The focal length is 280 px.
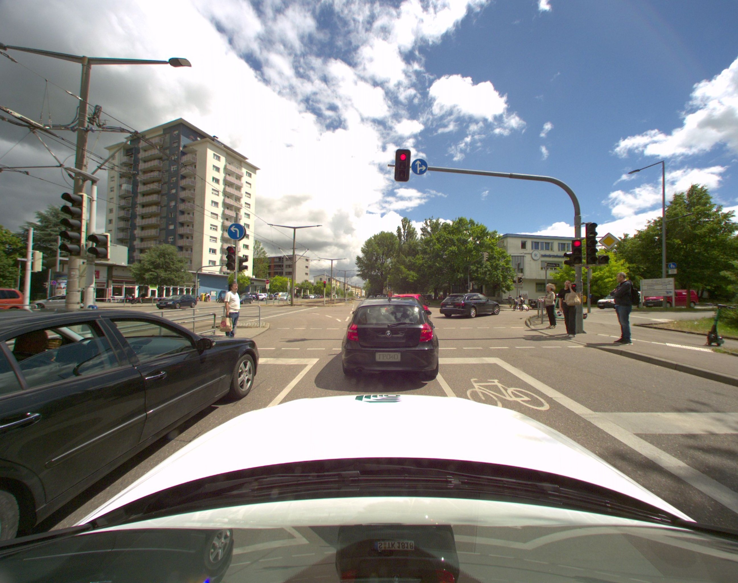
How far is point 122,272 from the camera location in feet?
151

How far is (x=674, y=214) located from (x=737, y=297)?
319 inches

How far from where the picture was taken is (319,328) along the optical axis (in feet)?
38.9

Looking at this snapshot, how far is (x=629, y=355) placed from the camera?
6.17 meters

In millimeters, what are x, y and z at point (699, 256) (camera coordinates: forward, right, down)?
(17953, 21151, -2149)

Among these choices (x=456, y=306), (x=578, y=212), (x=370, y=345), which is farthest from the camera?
(x=456, y=306)

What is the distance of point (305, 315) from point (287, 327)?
703 centimetres

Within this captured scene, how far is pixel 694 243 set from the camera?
18781 mm

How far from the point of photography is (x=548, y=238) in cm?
4280

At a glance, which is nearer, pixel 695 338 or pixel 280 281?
pixel 695 338

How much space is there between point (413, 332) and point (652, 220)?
26268 millimetres

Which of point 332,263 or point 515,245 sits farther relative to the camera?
point 332,263

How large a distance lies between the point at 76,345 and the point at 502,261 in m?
38.0

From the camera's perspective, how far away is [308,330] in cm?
1096

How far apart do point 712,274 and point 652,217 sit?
530 cm

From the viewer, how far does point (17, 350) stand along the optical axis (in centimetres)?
168

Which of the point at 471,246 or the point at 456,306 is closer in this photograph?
the point at 456,306

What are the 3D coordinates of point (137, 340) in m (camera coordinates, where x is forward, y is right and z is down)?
(3.47, -2.97, 0.62)

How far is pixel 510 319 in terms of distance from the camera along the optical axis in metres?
14.5

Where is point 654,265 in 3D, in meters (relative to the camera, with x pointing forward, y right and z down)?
(19.54, 19.82, -1.69)

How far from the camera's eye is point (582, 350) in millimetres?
6793

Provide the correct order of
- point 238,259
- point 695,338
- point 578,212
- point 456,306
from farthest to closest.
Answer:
point 238,259 > point 456,306 > point 695,338 > point 578,212

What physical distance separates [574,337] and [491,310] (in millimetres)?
8967
